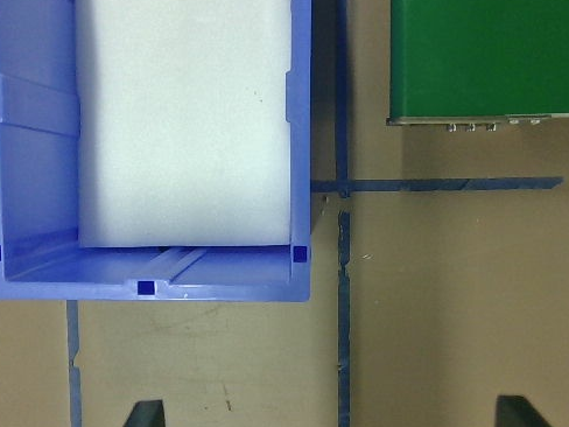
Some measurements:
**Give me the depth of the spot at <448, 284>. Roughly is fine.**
about 0.46 metres

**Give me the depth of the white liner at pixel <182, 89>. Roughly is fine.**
about 0.43 metres

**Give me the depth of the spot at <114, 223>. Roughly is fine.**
about 0.44 metres

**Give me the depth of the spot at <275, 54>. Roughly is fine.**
about 0.43 metres

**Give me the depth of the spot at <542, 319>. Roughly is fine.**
about 0.46 metres

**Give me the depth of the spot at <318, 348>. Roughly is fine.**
about 0.47 metres

